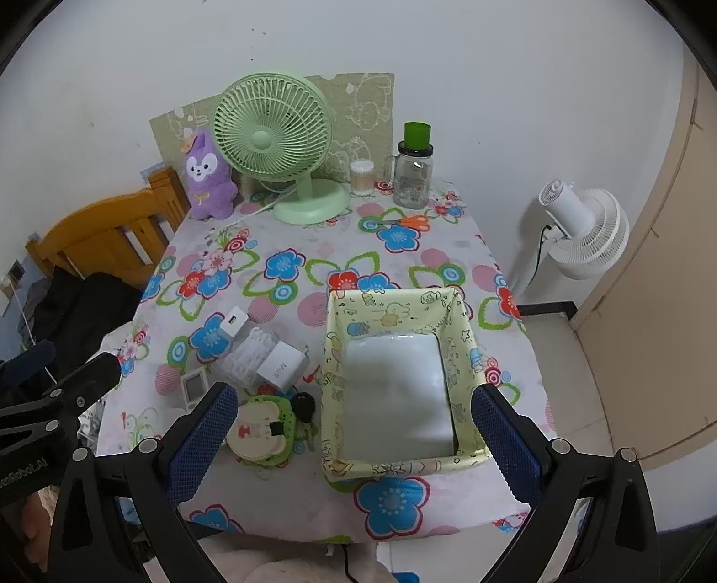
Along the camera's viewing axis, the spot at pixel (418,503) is 0.248 m out.
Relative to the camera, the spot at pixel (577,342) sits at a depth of 1.130 m.
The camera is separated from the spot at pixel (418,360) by 0.359 m.
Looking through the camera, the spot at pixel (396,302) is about 0.329 m away.
